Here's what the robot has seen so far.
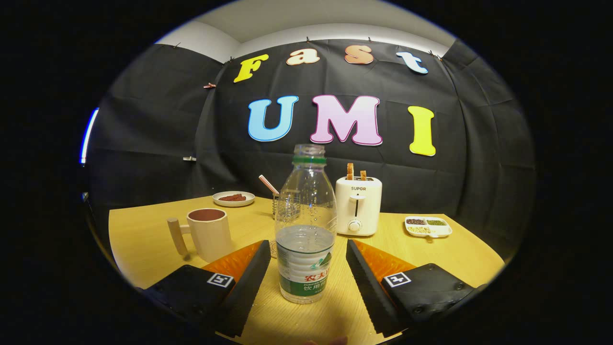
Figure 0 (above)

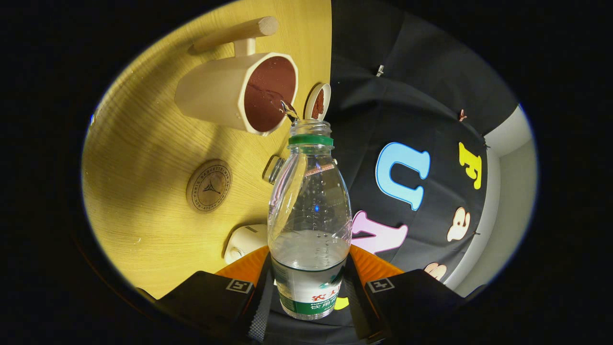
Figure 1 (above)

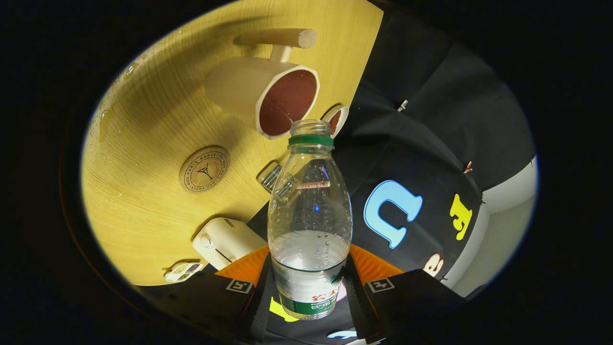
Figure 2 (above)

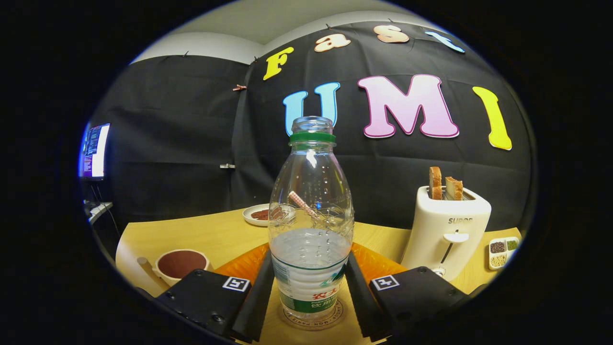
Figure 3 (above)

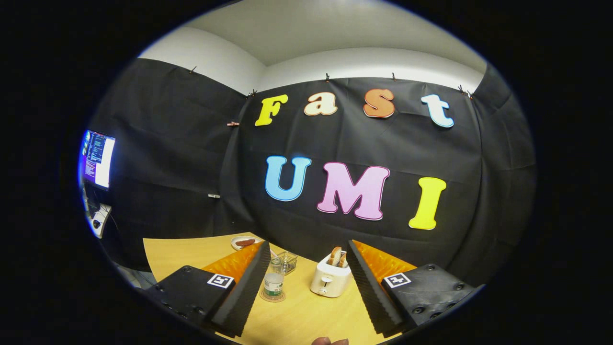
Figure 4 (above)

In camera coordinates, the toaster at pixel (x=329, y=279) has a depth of 16.2 in.
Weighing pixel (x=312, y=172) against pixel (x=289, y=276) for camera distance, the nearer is pixel (x=289, y=276).
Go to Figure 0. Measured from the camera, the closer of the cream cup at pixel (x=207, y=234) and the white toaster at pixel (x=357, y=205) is the cream cup.
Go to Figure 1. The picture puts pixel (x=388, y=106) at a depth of 29.1 in.
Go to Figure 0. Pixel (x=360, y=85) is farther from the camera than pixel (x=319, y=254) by 21.5 in.
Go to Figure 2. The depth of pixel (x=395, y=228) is 24.8 in.
